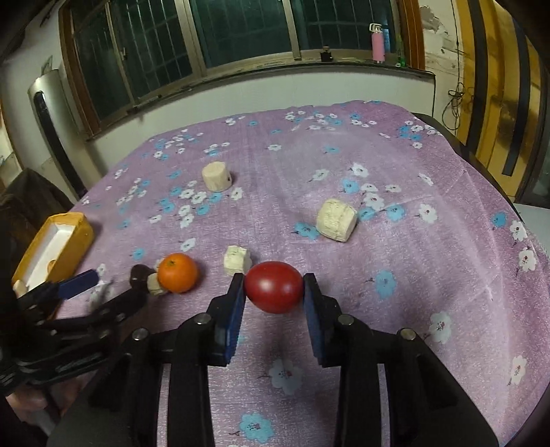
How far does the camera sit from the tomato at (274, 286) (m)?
0.098
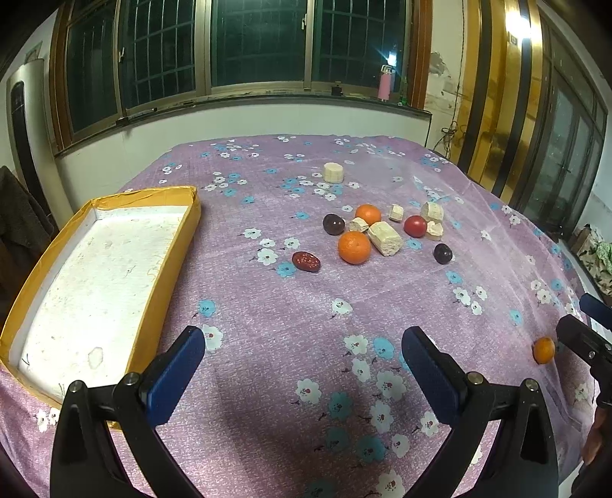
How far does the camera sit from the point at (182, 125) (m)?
1.073
